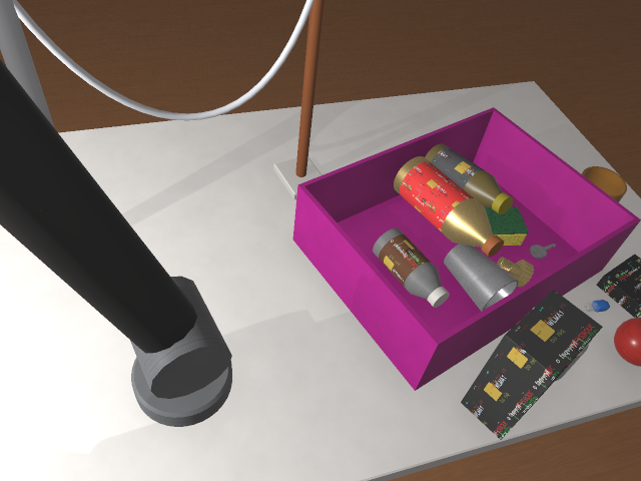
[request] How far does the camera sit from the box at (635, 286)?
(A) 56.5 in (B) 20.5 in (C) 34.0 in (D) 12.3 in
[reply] C
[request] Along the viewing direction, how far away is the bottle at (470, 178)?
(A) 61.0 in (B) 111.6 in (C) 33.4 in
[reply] C
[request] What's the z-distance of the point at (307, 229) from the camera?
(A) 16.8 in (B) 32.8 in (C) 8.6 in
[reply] B
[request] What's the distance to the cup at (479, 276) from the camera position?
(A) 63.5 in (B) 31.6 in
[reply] B
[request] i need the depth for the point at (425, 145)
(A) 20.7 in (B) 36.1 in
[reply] B
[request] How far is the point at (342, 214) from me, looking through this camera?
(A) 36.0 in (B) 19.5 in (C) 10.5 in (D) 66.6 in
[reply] A
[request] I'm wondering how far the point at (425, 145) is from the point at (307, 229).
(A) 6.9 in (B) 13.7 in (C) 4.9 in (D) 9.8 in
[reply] D
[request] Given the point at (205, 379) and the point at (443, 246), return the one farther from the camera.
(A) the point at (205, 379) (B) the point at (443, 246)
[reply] B
